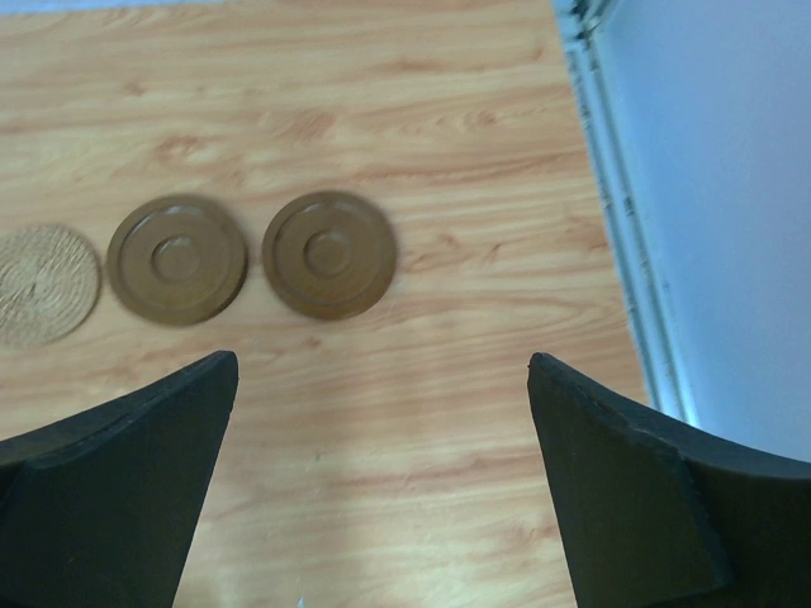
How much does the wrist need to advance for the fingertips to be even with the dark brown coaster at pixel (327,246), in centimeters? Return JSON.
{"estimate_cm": 21.4}

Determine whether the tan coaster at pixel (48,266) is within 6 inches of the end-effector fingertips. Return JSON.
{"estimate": false}

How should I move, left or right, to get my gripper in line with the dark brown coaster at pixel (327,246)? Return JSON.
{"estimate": "left"}

